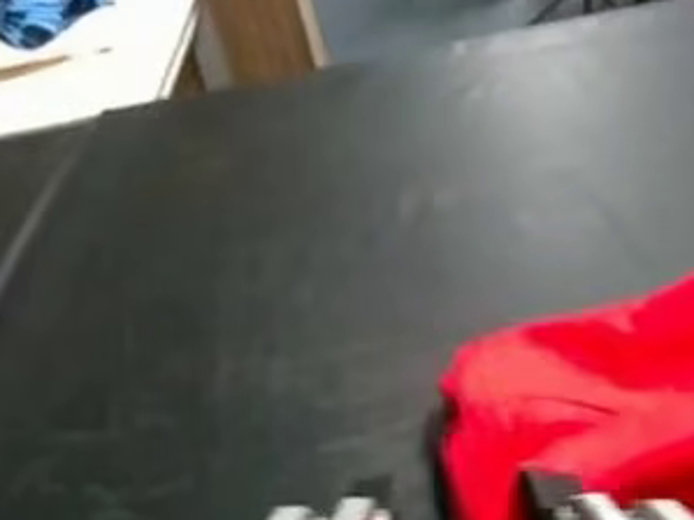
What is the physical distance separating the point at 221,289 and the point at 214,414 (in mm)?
93

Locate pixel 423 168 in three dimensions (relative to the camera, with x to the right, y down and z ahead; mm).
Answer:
(49, -56, 476)

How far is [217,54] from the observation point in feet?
3.93

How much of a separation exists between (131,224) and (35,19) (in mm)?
419

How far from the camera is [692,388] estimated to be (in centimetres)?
27.4

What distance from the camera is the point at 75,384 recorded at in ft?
1.25

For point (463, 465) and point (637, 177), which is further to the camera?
point (637, 177)

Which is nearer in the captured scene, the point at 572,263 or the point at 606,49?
the point at 572,263

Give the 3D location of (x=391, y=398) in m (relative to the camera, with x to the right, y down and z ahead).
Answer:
(0.019, 0.059, 0.324)

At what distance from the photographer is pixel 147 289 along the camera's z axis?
435mm

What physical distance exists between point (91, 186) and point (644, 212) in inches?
14.53

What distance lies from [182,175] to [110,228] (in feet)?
0.21

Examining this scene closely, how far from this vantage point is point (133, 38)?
820mm

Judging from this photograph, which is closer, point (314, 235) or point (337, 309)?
point (337, 309)

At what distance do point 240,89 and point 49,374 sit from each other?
31.9 centimetres

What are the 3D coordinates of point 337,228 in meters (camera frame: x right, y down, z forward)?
(-0.004, -0.017, 0.443)

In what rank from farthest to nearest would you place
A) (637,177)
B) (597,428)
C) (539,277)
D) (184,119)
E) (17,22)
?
(17,22) > (184,119) > (637,177) > (539,277) > (597,428)

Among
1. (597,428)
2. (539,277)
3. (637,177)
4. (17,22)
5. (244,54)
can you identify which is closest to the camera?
(597,428)

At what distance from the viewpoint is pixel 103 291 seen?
442 mm

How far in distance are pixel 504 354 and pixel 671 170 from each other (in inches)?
7.35

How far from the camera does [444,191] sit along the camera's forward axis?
17.64 inches

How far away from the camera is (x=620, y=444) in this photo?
25.0 centimetres

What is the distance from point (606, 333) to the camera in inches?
11.63
